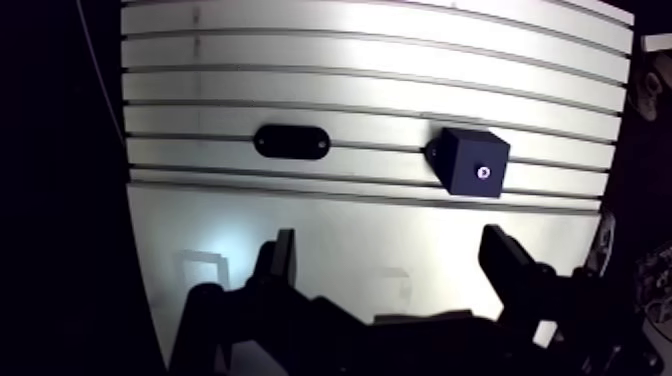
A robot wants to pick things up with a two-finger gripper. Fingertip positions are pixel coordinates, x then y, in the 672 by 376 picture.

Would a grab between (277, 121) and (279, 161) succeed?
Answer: Yes

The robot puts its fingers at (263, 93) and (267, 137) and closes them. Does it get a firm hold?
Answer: No

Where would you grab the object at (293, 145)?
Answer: [[286, 120], [287, 163]]

